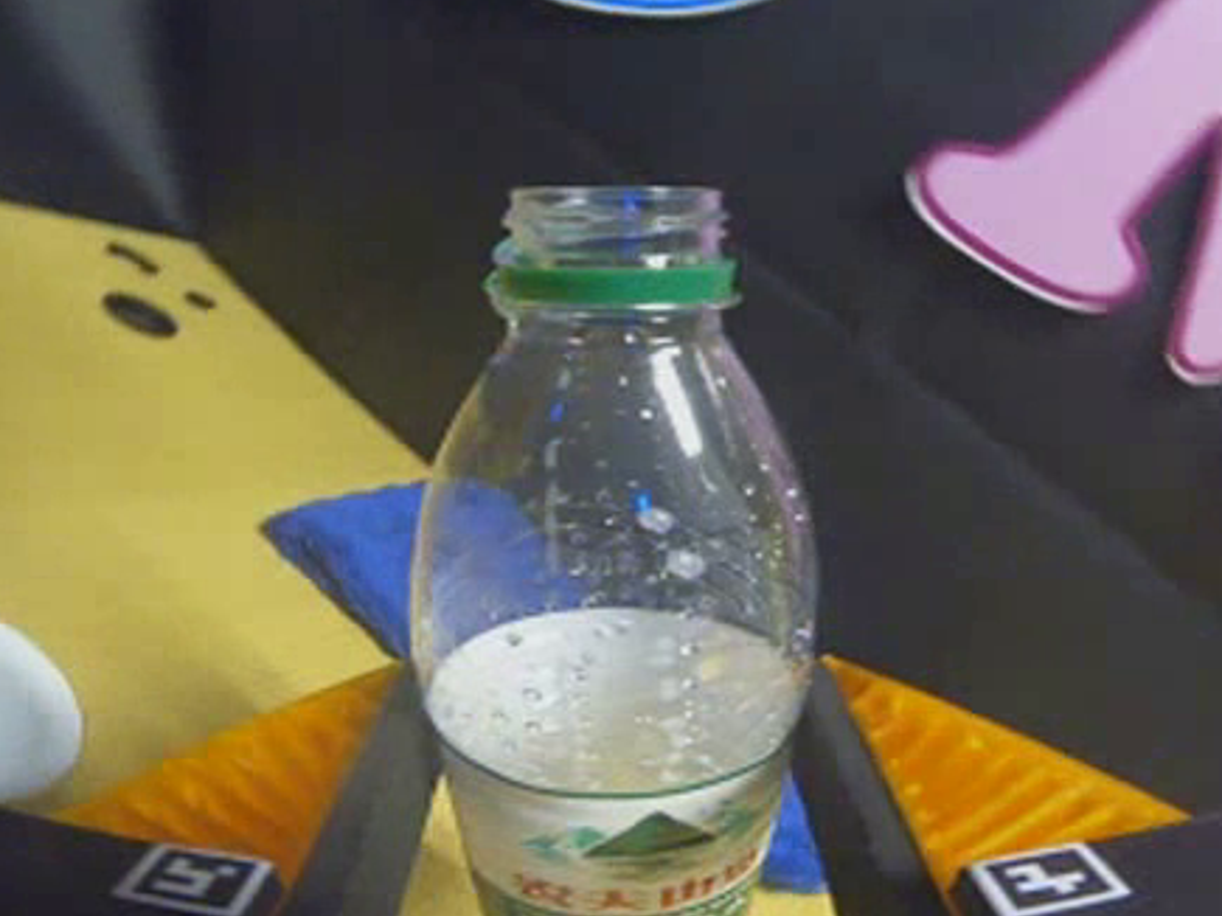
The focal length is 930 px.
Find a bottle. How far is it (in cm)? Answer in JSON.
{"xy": [619, 524], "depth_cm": 11.7}
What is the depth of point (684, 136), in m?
0.528
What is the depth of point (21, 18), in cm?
63.5
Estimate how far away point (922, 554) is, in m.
0.481
